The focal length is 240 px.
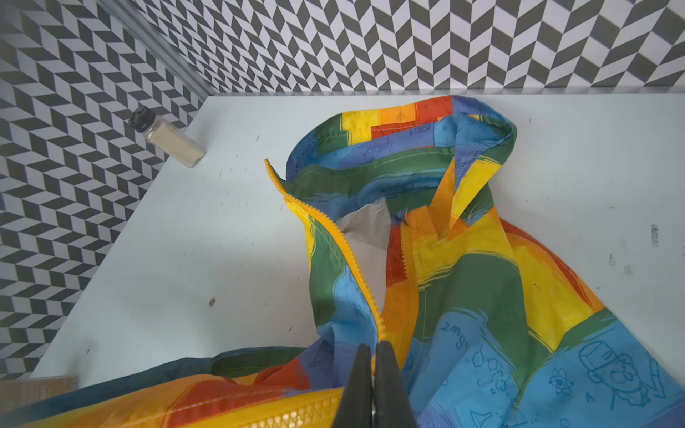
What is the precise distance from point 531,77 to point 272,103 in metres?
0.48

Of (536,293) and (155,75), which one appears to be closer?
(536,293)

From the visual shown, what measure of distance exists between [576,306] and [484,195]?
0.395 ft

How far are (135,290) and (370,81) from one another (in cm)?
55.0

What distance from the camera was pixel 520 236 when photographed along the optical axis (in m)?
0.25

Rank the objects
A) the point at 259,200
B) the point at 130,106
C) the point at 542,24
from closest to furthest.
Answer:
the point at 542,24
the point at 259,200
the point at 130,106

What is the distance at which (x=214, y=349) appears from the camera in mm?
327

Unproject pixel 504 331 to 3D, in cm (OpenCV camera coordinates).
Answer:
(10.8, 7.7, 18.6)

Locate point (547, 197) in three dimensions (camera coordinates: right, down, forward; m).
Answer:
(0.209, -0.031, 0.272)

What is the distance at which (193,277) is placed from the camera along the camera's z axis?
39.6 cm

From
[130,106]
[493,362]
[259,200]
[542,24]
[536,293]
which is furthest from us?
[130,106]

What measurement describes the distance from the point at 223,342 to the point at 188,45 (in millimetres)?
575

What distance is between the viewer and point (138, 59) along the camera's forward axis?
0.53 m

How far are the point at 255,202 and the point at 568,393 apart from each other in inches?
17.90

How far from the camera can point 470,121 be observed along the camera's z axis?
0.929ft

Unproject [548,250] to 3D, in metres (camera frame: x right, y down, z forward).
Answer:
(0.180, 0.022, 0.234)

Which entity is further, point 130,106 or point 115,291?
point 130,106

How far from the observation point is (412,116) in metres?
0.32

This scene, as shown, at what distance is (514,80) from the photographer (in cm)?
33.8

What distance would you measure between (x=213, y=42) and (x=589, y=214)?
2.210 feet

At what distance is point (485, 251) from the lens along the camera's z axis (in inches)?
8.55

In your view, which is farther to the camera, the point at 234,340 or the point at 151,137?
the point at 151,137

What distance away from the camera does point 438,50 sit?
0.34 m
